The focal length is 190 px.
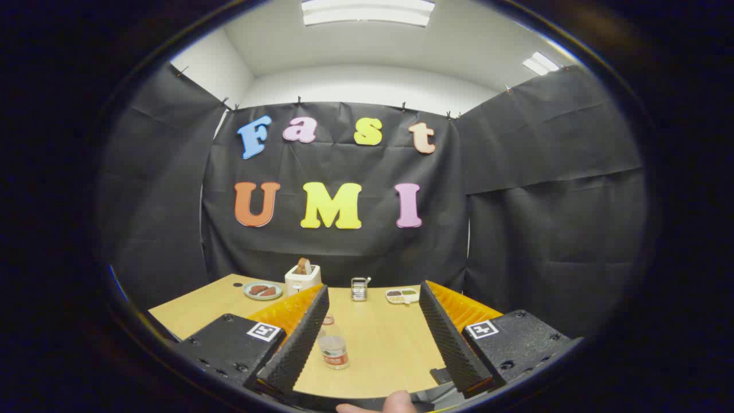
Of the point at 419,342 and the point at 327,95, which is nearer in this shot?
the point at 419,342

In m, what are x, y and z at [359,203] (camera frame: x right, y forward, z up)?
(-0.076, 1.118, 0.065)

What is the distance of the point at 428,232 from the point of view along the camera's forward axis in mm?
1125

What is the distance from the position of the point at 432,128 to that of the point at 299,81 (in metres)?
1.359

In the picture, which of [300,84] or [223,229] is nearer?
[223,229]

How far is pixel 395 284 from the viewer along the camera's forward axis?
105.2 cm

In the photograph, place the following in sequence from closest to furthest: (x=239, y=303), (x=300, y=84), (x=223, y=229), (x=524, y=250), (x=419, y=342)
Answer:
(x=419, y=342), (x=239, y=303), (x=524, y=250), (x=223, y=229), (x=300, y=84)

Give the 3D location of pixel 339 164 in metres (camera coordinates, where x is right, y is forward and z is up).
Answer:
(-0.215, 1.163, 0.359)

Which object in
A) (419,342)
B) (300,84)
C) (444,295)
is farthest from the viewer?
(300,84)

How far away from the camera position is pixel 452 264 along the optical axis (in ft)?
3.611

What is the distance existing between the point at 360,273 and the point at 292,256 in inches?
16.55

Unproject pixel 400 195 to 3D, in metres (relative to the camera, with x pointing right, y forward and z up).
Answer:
(0.171, 1.139, 0.124)

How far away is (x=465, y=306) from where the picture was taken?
9.6 cm

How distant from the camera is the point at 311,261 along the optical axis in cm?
101.9

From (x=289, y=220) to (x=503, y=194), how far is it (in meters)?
1.264

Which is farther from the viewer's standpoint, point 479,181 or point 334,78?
point 334,78

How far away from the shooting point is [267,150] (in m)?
1.138

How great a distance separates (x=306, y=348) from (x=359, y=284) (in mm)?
789

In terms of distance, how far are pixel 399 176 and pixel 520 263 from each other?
3.065 feet

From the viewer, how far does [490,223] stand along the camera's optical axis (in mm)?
959

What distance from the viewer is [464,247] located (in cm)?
112.0

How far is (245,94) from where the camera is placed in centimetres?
121.6

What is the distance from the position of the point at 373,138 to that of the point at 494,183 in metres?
0.867
